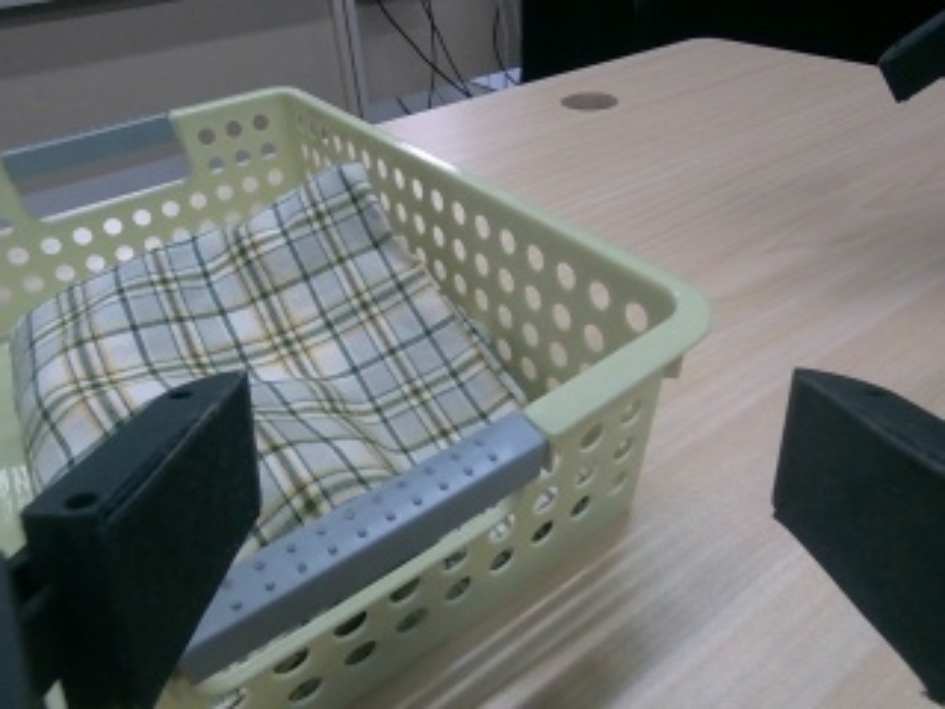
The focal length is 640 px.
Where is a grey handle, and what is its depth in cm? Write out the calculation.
Position in the image: (338, 553)
Endpoints: (337, 509), (377, 578)
Size in the image = √((377 - 337)² + (578 - 509)²) = 80 px
True size ≈ 1.5 cm
Distance = focal length · true size / size in the image = 640 · 1.5 / 80 = 12.0 cm
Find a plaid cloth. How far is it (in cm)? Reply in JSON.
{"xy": [293, 299], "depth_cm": 25.0}
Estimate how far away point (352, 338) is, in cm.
24.6
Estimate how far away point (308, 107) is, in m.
0.33
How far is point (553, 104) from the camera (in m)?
0.55
